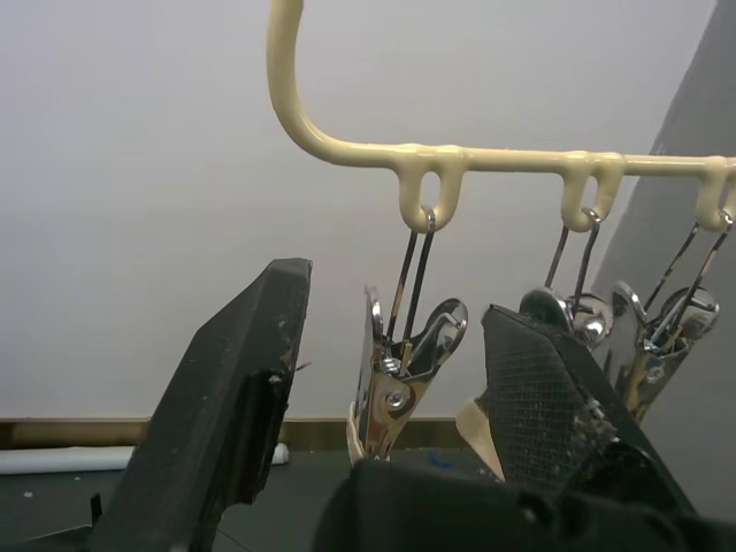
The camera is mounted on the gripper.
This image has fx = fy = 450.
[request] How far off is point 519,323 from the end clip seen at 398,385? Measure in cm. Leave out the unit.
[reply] 10.2
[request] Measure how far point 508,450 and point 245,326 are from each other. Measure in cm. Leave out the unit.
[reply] 5.3
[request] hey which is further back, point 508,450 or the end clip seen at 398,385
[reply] end clip seen at 398,385
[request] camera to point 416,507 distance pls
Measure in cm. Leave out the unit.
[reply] 5.1
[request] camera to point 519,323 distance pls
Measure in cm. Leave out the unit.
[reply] 9.6
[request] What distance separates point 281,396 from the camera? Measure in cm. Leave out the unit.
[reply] 6.8
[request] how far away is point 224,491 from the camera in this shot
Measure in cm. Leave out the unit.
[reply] 6.5
